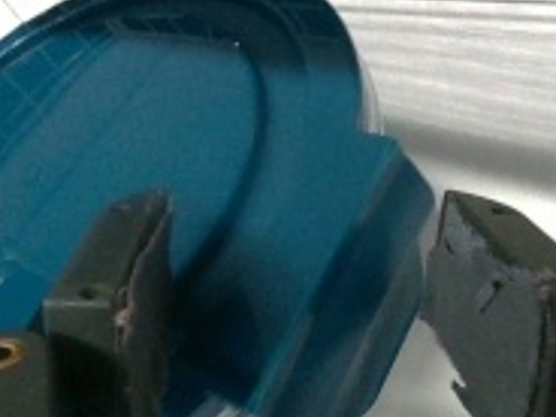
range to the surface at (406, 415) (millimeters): 156
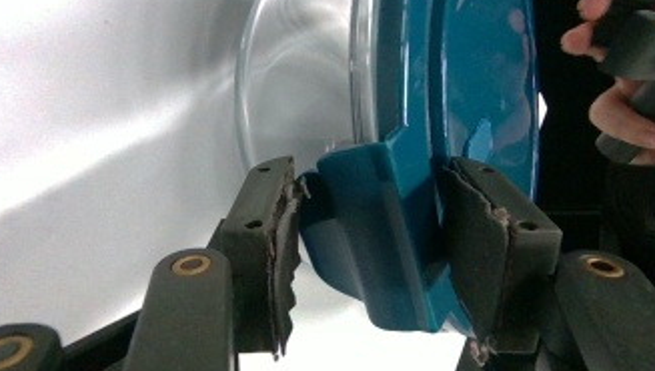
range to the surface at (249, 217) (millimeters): 79
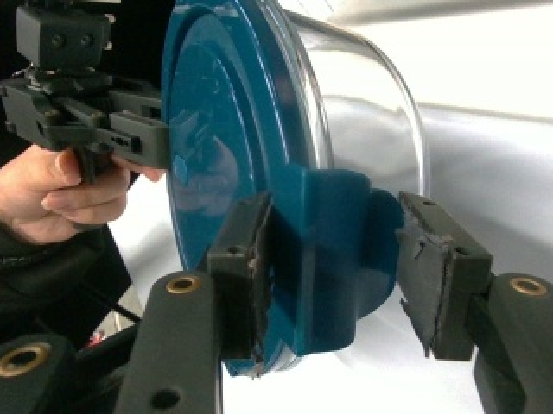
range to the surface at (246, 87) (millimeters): 96
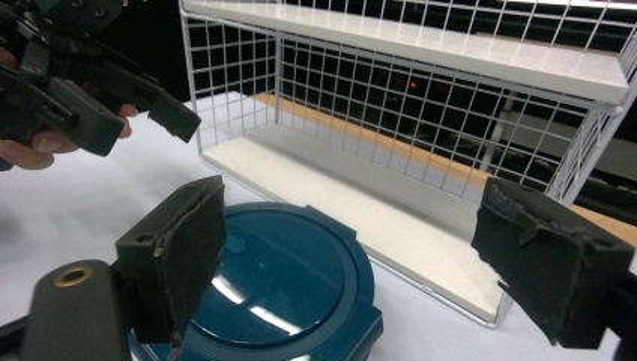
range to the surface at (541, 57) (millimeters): 234
